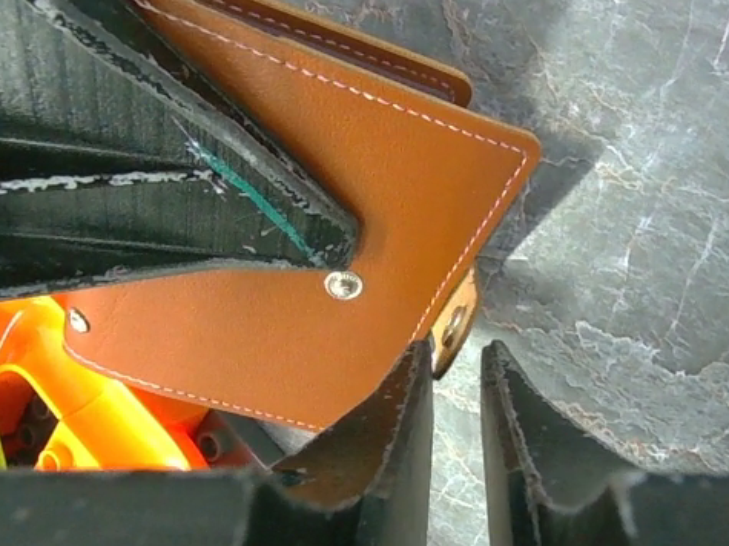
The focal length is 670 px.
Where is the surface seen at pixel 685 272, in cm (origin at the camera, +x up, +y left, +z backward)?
(0.0, -7.3, -14.2)

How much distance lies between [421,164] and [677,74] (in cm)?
6.1

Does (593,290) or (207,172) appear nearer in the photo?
(207,172)

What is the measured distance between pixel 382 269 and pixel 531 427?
0.234 feet

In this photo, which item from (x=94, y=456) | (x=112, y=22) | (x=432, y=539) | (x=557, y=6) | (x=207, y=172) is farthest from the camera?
(x=94, y=456)

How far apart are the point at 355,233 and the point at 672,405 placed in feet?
0.274

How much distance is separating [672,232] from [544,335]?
0.040 m

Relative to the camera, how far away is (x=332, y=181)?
0.454ft

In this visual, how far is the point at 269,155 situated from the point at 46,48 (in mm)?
38

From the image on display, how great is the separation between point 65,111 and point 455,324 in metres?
0.091

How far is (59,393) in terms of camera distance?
0.726 feet

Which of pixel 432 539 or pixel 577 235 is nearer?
pixel 577 235

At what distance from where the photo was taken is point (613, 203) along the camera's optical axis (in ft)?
0.489

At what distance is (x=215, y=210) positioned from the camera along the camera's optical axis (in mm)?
136

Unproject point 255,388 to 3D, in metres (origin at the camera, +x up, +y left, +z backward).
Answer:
(-0.031, 0.028, -0.182)

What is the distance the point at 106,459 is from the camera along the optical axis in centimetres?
21.1

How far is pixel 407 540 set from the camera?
0.079 metres

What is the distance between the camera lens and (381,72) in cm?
13.5

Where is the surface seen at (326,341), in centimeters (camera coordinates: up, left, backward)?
(-1.7, 0.9, -17.2)

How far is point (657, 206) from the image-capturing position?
144 mm

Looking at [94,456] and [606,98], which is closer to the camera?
[606,98]

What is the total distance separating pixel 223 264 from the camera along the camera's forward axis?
0.470ft

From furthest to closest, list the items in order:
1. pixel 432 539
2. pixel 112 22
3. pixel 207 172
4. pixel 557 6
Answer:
pixel 432 539
pixel 557 6
pixel 207 172
pixel 112 22
